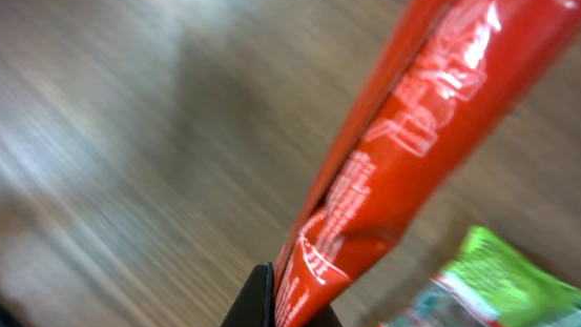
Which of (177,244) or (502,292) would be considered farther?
(177,244)

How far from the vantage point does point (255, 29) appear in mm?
334

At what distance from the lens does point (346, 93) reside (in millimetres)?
326

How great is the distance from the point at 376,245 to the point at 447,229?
0.292 meters

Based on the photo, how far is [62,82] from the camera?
0.354m

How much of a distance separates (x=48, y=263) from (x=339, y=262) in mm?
409

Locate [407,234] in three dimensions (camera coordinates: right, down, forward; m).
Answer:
(0.109, 0.067, 0.323)

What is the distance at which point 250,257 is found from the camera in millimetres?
337

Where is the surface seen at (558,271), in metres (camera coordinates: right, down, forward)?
(0.240, 0.097, 0.311)

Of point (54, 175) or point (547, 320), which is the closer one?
point (547, 320)

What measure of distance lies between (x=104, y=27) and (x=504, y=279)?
448 mm

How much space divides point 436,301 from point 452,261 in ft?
0.133

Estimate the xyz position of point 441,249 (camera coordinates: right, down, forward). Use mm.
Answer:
(140, 80, 320)

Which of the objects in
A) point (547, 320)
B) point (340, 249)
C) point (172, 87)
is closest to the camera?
point (340, 249)

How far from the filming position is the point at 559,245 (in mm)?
311

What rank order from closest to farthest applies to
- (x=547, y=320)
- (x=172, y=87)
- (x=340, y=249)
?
(x=340, y=249) < (x=547, y=320) < (x=172, y=87)

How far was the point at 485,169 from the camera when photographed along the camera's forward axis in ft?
1.035

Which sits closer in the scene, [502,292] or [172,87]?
[502,292]

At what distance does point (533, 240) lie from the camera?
312 millimetres

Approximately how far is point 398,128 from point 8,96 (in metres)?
0.453

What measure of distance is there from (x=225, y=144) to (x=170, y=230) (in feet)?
0.343

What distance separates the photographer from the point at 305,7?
329mm

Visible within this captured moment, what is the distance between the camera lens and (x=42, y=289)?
1.181 ft
